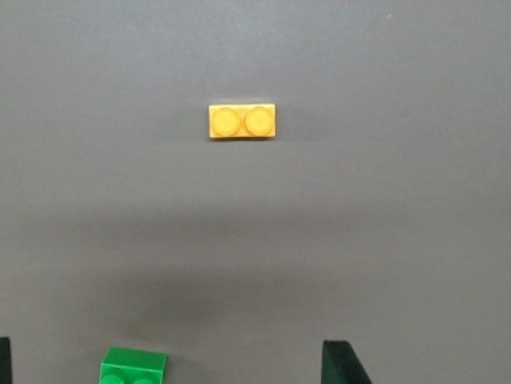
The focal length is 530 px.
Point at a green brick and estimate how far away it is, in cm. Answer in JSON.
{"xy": [130, 371], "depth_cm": 52.4}
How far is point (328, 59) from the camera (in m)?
0.527
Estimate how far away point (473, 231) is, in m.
0.541
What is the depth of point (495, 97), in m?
0.527
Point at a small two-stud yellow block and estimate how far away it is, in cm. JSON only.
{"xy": [235, 120], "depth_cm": 49.7}
